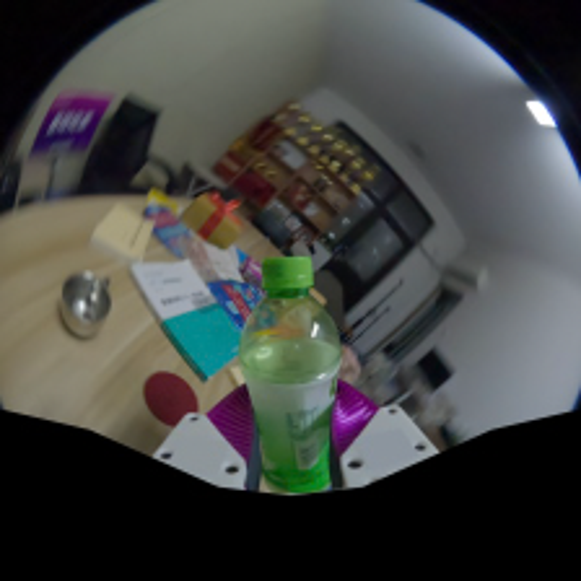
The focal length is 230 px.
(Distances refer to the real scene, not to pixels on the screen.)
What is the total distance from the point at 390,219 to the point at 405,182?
0.673 metres

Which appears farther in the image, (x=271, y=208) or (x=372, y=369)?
(x=271, y=208)

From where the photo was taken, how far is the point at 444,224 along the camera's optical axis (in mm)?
3061

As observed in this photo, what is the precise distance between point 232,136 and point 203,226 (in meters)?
2.471

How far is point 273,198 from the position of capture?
2.829 metres

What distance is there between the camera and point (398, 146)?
2.699 m

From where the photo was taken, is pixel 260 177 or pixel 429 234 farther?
pixel 429 234

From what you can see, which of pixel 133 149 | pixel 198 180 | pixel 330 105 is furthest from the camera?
pixel 330 105

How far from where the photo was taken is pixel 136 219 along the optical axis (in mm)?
454

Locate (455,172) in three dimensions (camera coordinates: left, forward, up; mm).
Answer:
(-2231, 2140, 1596)

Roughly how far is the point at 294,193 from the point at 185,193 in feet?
4.644

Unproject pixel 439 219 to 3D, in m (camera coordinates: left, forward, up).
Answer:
(-2.457, 3.046, 1.166)

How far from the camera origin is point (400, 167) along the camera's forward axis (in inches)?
111.62

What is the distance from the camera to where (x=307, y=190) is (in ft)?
9.350

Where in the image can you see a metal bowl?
[86, 304]

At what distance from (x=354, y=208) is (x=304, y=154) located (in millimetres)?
1065

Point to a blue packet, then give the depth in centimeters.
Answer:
[237,299], 59.2 centimeters

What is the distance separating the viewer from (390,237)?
3.201 m

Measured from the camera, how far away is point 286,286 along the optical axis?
10.1cm
